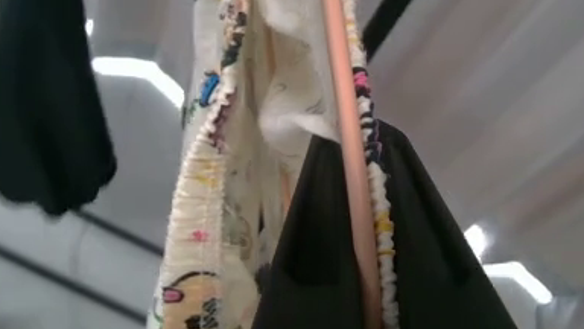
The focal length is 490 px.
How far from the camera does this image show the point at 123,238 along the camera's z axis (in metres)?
1.127

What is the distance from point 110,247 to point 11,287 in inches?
7.81

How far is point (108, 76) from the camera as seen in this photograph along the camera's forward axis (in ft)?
4.272

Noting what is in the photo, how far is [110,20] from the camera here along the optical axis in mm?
1195

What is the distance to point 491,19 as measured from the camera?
904 mm

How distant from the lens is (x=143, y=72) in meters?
1.315

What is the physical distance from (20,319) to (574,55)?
1.175m

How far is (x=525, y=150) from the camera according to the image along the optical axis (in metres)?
1.102

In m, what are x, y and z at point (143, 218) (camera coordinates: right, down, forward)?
(-0.344, 0.125, 1.164)

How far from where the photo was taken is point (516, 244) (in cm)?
134.8

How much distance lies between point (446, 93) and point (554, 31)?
268 millimetres

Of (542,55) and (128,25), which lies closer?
(542,55)

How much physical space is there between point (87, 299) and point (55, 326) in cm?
7.5

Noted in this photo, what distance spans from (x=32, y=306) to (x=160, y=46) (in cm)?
65.8

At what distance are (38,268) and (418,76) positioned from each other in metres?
0.909

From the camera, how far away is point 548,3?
83.4 centimetres

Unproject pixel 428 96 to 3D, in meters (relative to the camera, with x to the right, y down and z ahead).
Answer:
(0.315, -0.157, 1.113)

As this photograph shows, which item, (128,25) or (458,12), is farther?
(128,25)

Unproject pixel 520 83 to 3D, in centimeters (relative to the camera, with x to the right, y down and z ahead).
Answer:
(47.5, -16.9, 98.5)

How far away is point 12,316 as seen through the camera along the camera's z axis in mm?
979
